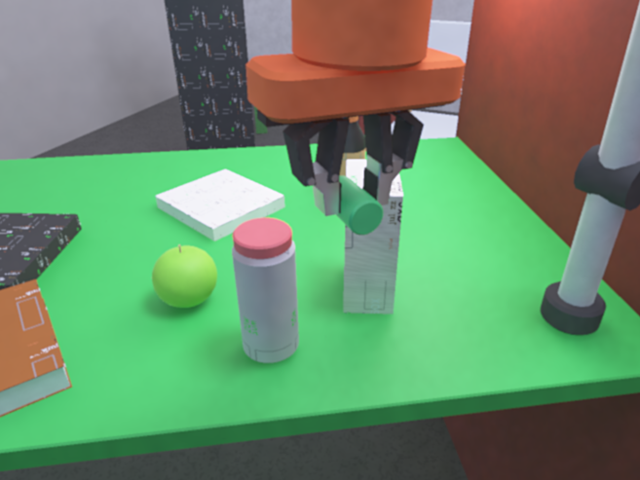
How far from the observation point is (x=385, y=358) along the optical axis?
1.824 ft

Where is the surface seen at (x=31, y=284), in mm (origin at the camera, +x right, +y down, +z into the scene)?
(-357, 55, 627)

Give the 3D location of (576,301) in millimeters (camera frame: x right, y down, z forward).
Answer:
(297, 71, 572)

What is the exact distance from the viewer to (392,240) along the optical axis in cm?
56.1

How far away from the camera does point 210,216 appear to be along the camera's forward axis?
783 millimetres

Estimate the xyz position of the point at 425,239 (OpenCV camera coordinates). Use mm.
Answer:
(163, -2, 766)

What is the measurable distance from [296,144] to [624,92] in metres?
0.35

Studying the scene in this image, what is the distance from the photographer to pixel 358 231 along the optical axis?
30.7cm

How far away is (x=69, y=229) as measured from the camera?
2.505 ft

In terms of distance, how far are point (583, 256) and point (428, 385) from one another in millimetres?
223

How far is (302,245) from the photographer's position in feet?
2.47

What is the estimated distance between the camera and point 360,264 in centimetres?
58.1

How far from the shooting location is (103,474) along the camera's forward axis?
1.27 metres

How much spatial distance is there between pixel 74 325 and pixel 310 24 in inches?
20.15

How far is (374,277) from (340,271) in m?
0.11

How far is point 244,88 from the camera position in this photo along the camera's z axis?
87.06 inches
